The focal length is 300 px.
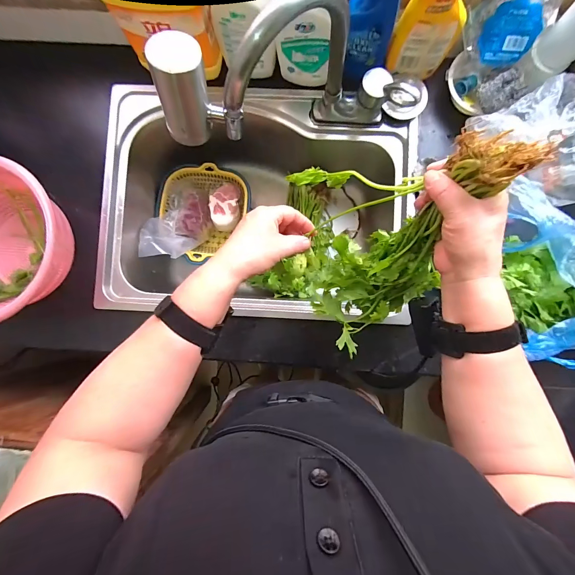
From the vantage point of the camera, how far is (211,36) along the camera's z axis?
0.49 m

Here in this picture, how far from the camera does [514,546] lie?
0.17 m

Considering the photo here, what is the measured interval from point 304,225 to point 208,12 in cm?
37.9

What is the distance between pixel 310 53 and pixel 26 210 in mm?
569

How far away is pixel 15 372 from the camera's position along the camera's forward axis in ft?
2.79

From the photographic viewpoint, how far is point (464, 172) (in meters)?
0.27

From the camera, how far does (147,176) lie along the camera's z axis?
2.100 ft

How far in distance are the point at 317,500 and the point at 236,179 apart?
644mm

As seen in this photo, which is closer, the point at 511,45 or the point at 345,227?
the point at 511,45

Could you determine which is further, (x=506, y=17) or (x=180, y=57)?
(x=506, y=17)

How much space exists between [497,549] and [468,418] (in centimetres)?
15.2

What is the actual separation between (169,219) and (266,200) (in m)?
0.24

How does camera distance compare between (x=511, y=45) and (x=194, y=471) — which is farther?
(x=511, y=45)

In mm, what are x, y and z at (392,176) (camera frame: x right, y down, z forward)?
(204, -217, 591)

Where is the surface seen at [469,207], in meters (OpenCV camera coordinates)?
(0.168, -0.074, 0.279)

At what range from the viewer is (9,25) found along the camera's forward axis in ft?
2.27

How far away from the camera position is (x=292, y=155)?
2.257 ft

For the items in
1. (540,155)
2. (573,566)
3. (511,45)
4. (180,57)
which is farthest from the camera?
(511,45)

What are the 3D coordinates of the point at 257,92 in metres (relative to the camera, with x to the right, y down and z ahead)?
(-0.061, -0.389, 0.604)

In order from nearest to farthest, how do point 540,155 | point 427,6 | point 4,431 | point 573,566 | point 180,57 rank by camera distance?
point 573,566 < point 540,155 < point 180,57 < point 427,6 < point 4,431

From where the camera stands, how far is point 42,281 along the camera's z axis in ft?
1.53

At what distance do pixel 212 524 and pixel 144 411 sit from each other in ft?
0.45

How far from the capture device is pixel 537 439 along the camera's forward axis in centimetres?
27.3
